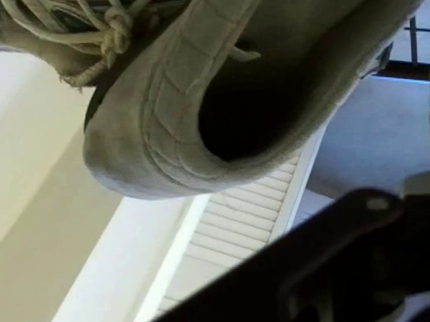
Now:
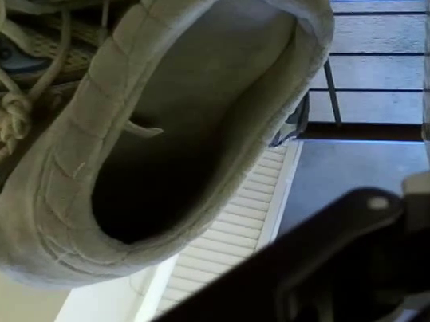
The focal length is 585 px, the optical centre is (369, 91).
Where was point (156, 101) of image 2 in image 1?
[258, 25]
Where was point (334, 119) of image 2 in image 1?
[411, 59]
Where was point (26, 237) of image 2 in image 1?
[128, 147]
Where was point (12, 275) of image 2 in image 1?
[105, 182]
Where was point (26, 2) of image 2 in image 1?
out of view
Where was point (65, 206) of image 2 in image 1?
[175, 120]
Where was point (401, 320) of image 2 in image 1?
on the gripper
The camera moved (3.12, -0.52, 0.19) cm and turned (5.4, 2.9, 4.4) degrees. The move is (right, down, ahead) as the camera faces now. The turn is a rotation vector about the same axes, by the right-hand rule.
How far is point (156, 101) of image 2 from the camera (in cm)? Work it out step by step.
Same point in image 1: (258, 25)
Lens distortion: small
Without the rotation = (258, 25) rotated by (-5.4, -2.9, -4.4) degrees = (225, 90)
Shift in x = 225 - 156 = 69 px
Pixels from centre = 225 - 369 = -144 px
Depth = (focal length × move right - pixels from centre × move ahead) / shift = (585 × 3.12 - (-144) × 0.19) / 69 = (1825.2 - (-27.36)) / 69 = 1852.56 / 69 = 26.8 cm
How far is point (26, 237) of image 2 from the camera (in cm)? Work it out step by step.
Same point in image 1: (128, 147)
Lens distortion: small
Without the rotation = (128, 147) rotated by (-5.4, -2.9, -4.4) degrees = (96, 226)
Shift in x = 96 - 26 = 70 px
Pixels from centre = 96 - 369 = -273 px
Depth = (focal length × move right - pixels from centre × move ahead) / shift = (585 × 3.12 - (-273) × 0.19) / 70 = (1825.2 - (-51.87)) / 70 = 1877.07 / 70 = 26.8 cm
